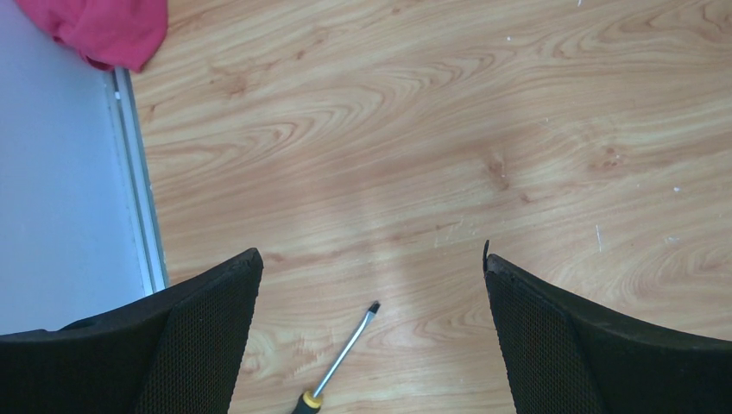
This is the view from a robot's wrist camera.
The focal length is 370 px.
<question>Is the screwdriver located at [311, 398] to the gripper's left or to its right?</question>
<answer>Left</answer>
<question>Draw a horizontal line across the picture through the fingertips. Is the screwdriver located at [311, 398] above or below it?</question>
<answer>Below</answer>
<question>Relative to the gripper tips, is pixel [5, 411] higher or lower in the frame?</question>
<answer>Lower</answer>
